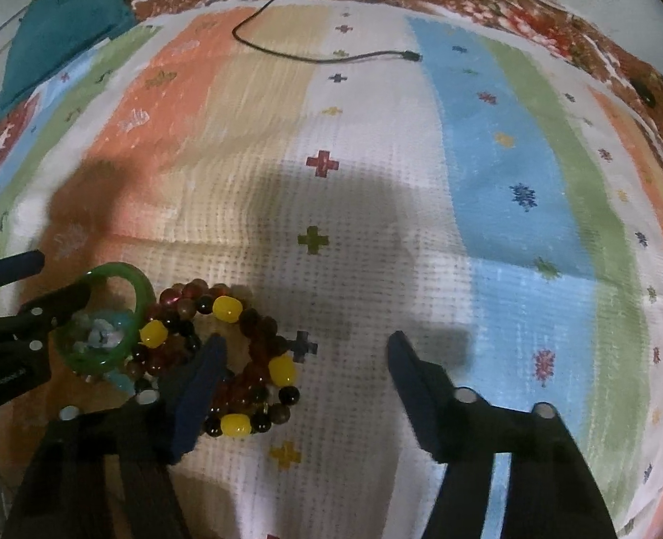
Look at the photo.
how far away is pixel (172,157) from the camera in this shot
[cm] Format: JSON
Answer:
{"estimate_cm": 18.2}
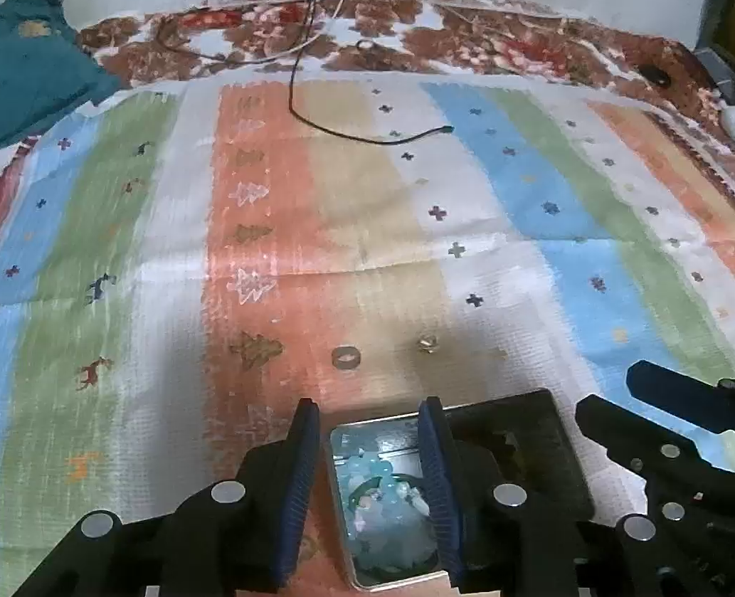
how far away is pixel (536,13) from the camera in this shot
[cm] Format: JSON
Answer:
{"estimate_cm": 86.4}
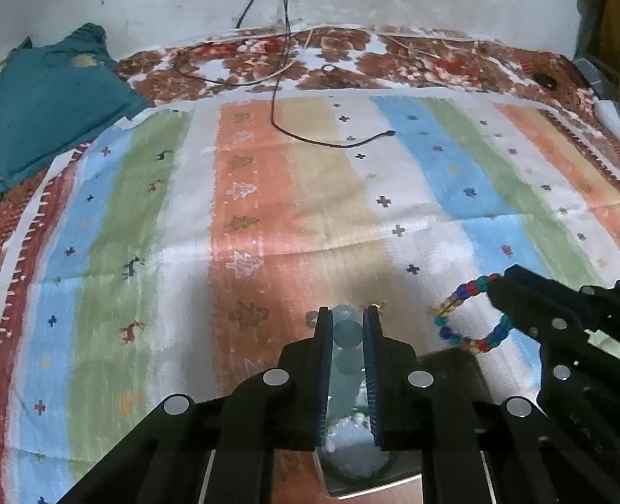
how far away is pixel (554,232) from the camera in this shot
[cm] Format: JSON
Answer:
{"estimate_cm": 38.8}
